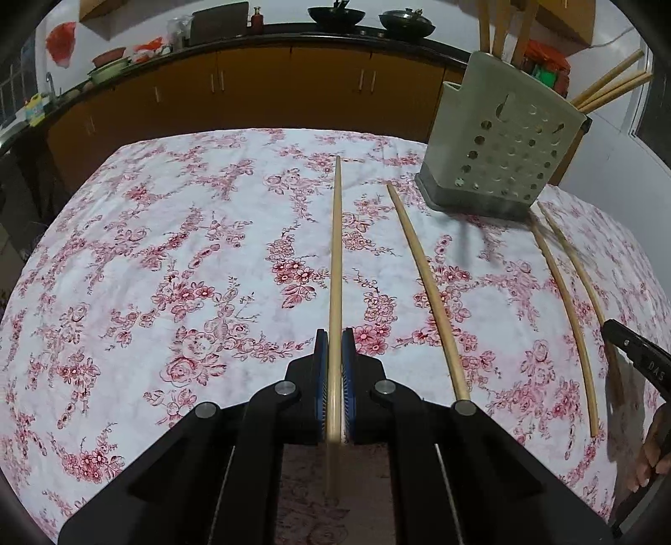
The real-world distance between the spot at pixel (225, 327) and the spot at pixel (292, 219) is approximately 93 millimetres.
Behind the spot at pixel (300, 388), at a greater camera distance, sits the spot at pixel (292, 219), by 108 millimetres.
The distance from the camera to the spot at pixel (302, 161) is 241 millimetres.
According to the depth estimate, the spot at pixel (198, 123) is 1140 millimetres from the camera.
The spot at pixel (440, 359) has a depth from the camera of 130 millimetres.
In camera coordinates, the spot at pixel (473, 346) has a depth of 135 millimetres.
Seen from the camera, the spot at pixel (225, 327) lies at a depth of 130 millimetres.
